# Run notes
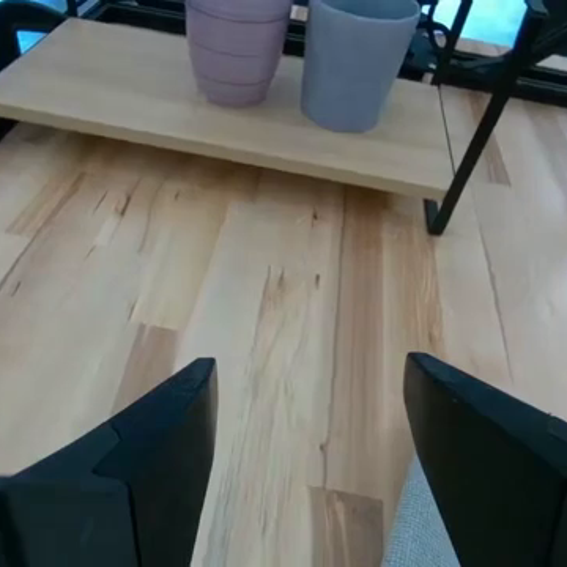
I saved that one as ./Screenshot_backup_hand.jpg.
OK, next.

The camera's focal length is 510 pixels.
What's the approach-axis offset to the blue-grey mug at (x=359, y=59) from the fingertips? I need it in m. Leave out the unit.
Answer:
0.332
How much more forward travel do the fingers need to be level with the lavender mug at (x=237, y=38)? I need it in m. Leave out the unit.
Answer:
0.343
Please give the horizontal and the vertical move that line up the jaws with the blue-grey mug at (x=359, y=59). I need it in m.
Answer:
right: 0.064, up: 0.088
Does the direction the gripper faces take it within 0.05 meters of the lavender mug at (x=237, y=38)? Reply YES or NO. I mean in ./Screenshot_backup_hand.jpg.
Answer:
NO
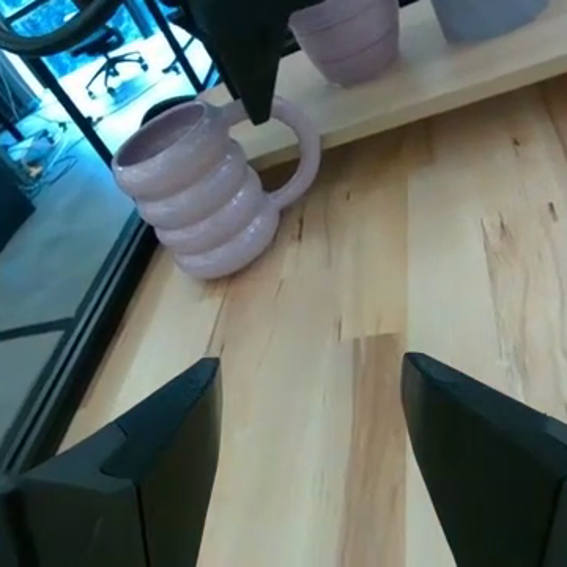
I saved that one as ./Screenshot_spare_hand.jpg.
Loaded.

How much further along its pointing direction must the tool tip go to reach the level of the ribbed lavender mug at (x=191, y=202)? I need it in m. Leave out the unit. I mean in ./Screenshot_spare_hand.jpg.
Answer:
0.235
